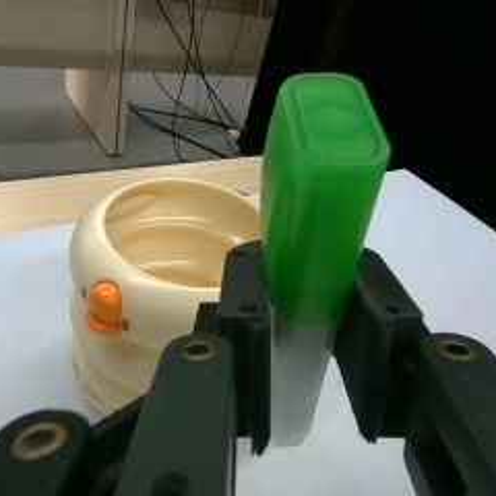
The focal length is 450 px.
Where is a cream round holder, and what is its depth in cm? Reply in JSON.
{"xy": [158, 232], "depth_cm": 24.7}
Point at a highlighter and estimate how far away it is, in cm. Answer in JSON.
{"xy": [327, 147], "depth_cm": 7.2}
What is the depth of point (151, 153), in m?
1.972
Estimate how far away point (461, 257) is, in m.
0.457
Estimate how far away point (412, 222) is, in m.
0.487
